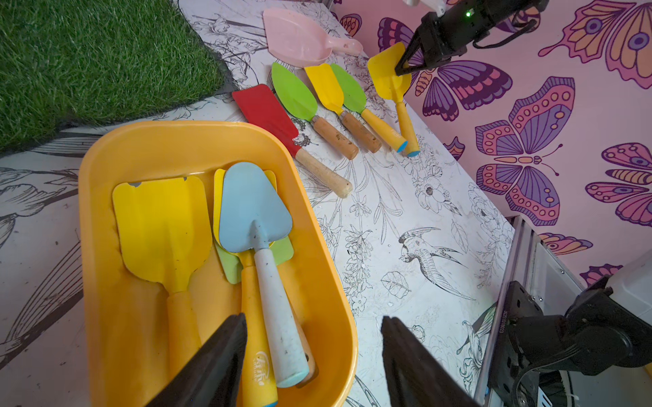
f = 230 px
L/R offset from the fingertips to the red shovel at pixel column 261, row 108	left 3 inches
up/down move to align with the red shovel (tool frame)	up 2 inches
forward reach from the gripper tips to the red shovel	11 inches
